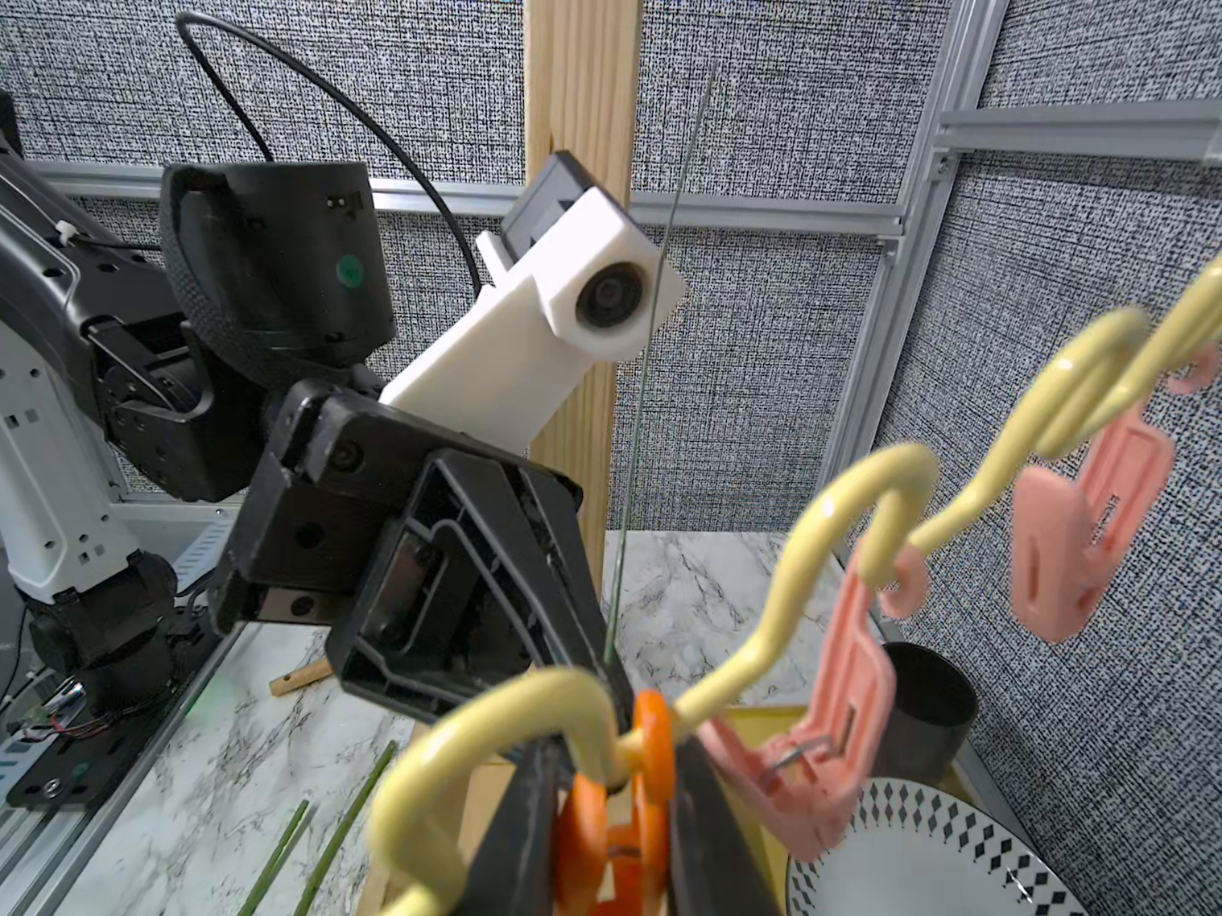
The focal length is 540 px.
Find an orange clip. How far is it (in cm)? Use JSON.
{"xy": [635, 847], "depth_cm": 7.4}
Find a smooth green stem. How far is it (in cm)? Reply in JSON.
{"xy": [345, 823], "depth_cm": 42.4}
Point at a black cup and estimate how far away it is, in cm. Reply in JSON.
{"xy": [935, 695], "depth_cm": 44.9}
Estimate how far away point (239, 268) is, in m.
0.164
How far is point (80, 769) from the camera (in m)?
0.444
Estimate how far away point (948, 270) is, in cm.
60.1
